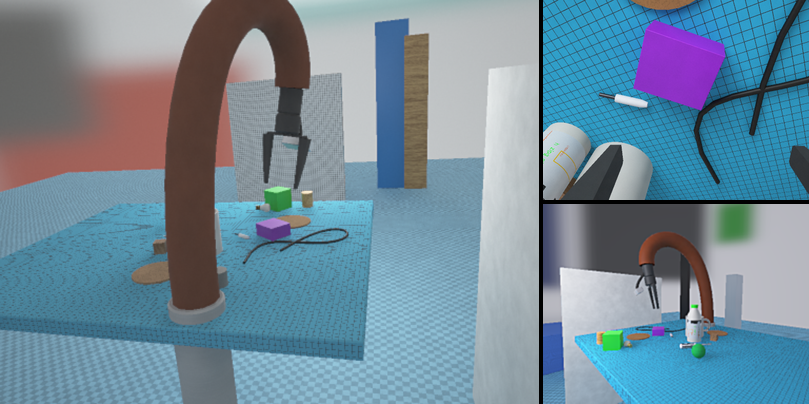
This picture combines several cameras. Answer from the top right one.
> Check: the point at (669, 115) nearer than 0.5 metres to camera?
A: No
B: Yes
B
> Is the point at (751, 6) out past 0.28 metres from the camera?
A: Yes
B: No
B
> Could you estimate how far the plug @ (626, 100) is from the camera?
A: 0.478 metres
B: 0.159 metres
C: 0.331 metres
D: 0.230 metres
D
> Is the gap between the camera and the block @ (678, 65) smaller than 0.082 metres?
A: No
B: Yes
A
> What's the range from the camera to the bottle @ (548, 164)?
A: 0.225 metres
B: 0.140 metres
A
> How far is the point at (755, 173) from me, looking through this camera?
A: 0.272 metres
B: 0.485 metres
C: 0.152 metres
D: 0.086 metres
A
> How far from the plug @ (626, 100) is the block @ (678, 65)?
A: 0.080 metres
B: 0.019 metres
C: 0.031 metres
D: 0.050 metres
A
